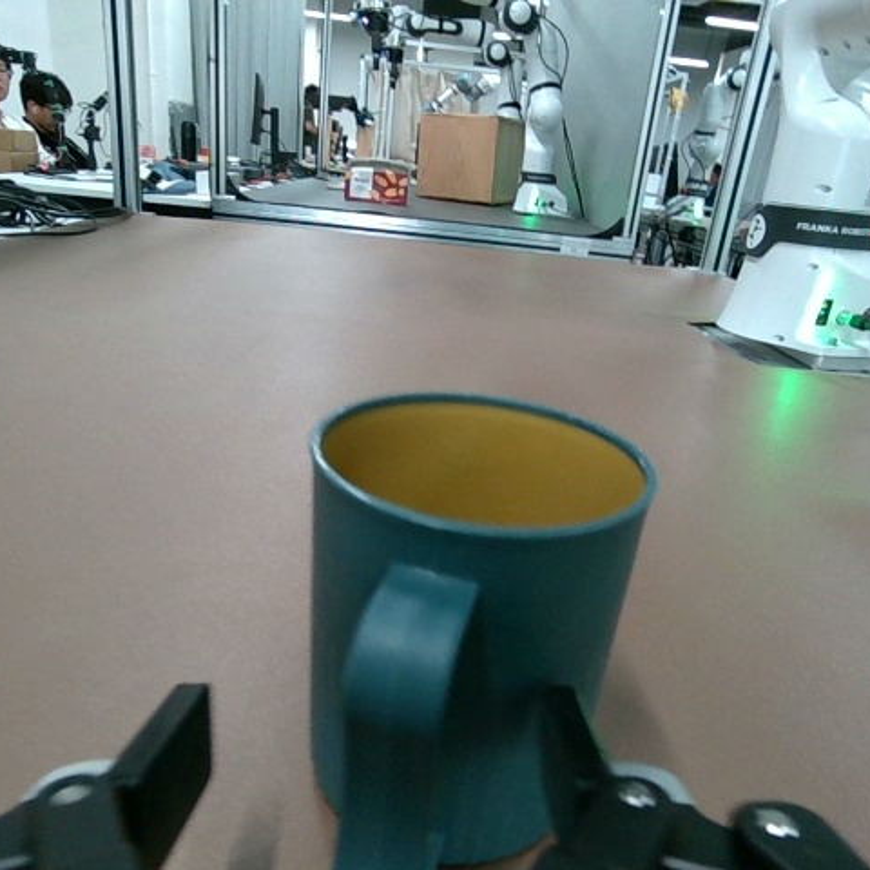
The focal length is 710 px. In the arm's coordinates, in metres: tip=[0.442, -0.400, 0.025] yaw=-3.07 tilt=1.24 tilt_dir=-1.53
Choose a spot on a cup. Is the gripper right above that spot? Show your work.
Cup: pixel (479, 599)
Spot straight below the gripper: (368, 819)
Gap right in the picture ≈ 0.018 m
Gap up in the picture ≈ -0.017 m (measured parallel to the ground, though from here the point appears above the landing spot)
Picture right, in the arm's axes = (cos(yaw), sin(yaw)) = (cos(-3.07), sin(-3.07)) = (-0.997, -0.072)
Picture up, in the arm's axes = (-sin(yaw), cos(yaw)) = (0.072, -0.997)
Move = gap right × picture right + gap up × picture up = 0.018 × (-0.997, -0.072) + (-0.017) × (0.072, -0.997) = (-0.019, 0.016) m
New position = tip + move = (0.442, -0.400) + (-0.019, 0.016) = (0.423, -0.384) m
Distance to move = √((-0.019)² + 0.016²) = 0.025 m
Lined up (within 0.02 m)? 0.025 ≥ 0.02, so no
